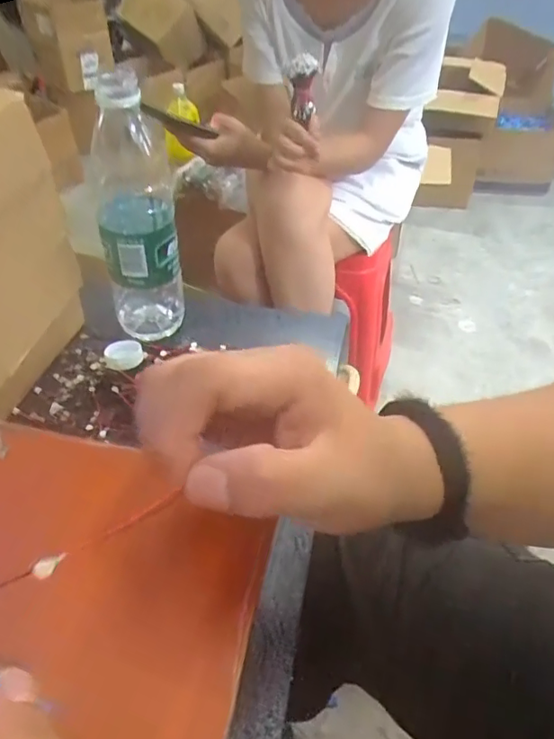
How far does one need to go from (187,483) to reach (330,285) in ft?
2.736

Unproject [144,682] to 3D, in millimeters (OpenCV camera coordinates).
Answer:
(-56, 131, 226)

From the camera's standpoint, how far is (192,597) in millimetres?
241

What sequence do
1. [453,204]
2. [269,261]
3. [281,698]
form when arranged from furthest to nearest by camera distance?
[453,204] > [269,261] > [281,698]

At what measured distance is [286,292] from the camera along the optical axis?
3.113ft

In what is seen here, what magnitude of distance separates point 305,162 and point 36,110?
1.867m

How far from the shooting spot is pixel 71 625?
23.1cm

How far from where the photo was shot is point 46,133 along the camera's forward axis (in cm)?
178.9

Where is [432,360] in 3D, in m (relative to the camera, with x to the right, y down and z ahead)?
(0.424, -0.023, 1.476)

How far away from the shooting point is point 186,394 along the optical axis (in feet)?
0.599

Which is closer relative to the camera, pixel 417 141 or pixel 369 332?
pixel 417 141

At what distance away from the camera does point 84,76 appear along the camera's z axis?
6.454ft

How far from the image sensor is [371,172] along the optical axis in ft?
3.111

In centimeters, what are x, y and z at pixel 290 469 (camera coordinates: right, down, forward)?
(0.4, 3.3, 17.5)

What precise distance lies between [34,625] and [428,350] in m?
1.383

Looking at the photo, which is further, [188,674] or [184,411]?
[188,674]

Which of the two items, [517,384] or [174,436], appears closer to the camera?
[174,436]

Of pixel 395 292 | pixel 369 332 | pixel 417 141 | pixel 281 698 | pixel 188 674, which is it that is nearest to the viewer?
pixel 188 674

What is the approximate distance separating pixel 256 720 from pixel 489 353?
1.337 m

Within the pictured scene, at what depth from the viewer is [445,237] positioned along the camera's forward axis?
6.162 feet

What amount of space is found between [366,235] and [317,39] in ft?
1.096

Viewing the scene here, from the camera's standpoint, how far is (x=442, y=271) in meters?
1.763

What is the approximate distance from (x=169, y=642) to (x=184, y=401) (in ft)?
0.395
